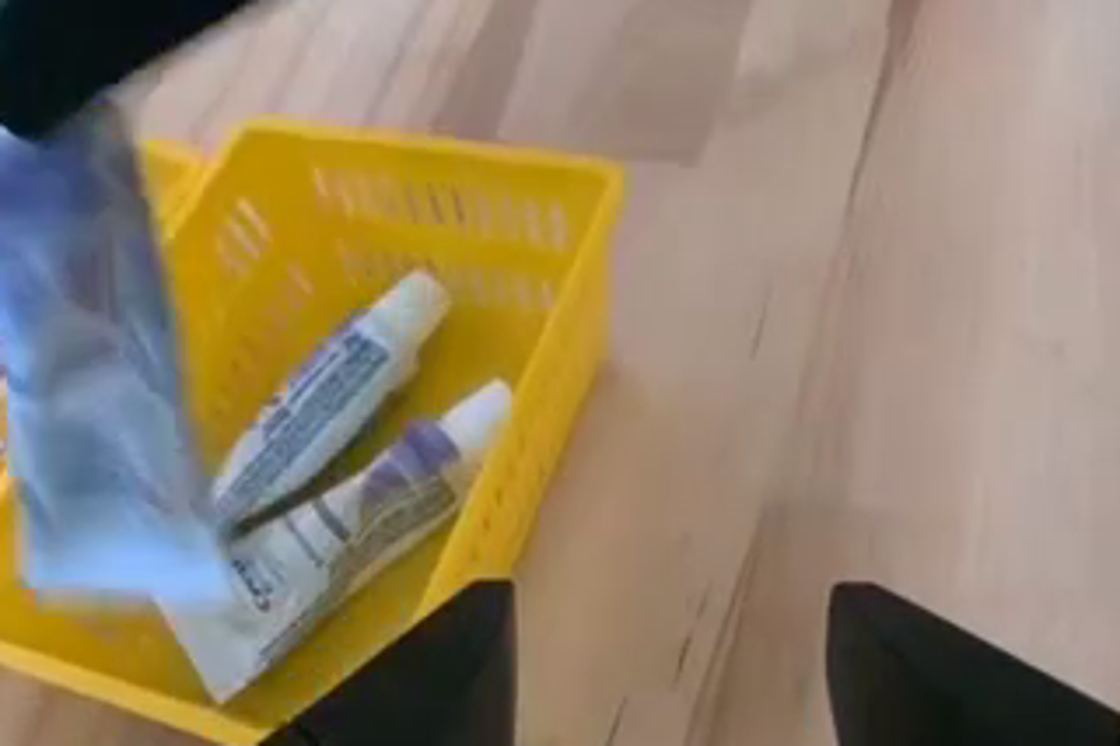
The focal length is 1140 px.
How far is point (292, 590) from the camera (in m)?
0.265
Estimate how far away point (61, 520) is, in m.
0.186
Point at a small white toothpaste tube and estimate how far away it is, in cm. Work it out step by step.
Location: (313, 555)
Opposite edges: (320, 495), (383, 570)
Size in pixels = √((383 − 320)² + (570 − 495)²) = 98 px
Real size ≈ 2.4 cm
Distance from the camera = focal length × real size / size in pixels = 1140 × 2.4 / 98 = 27.9 cm
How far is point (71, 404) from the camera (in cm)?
17.1
